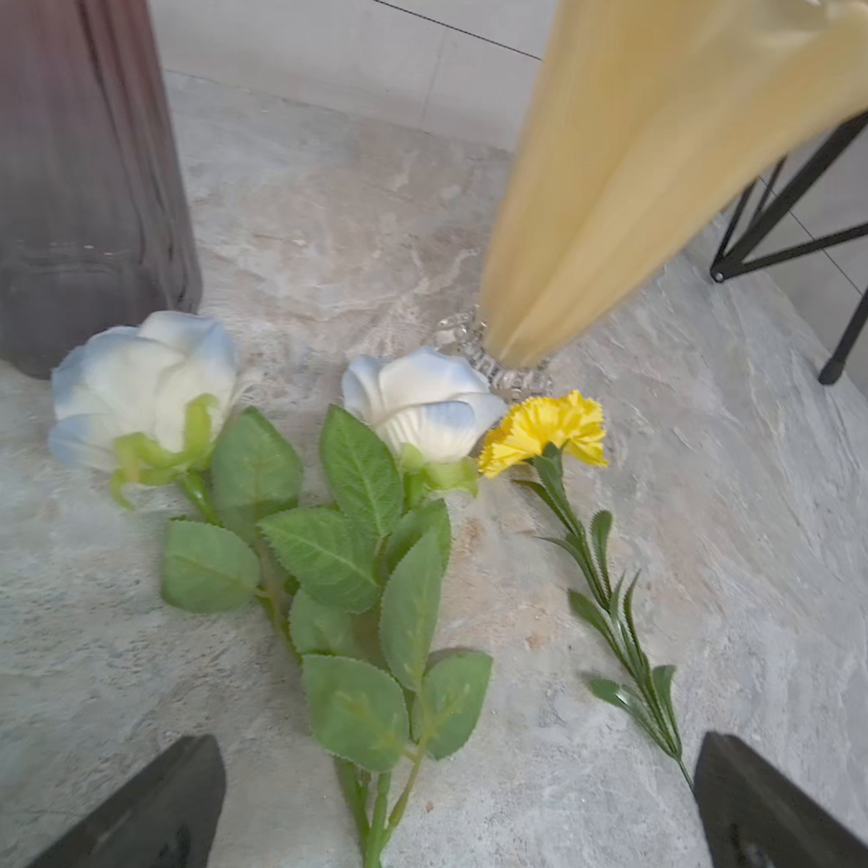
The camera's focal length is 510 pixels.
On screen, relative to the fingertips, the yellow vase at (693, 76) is higher.
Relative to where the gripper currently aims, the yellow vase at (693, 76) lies 7.4 cm to the right and 11.5 cm up.
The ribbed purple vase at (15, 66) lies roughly 21.5 cm from the fingertips.
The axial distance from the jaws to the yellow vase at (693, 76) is 13.7 cm.
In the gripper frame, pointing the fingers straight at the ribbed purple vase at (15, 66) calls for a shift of 13.3 cm to the left and 11.6 cm up.
